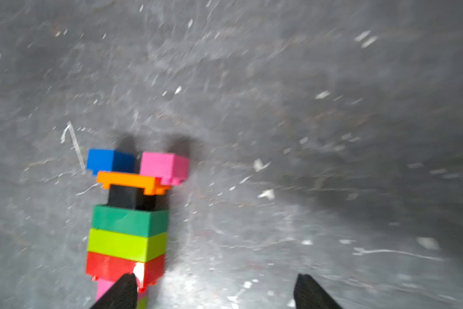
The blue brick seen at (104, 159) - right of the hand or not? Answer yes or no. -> No
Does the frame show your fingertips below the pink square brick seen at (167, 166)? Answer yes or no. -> Yes
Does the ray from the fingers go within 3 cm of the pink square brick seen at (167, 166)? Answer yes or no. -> No
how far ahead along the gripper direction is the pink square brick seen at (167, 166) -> ~10.2 cm
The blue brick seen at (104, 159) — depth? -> ~20.9 cm
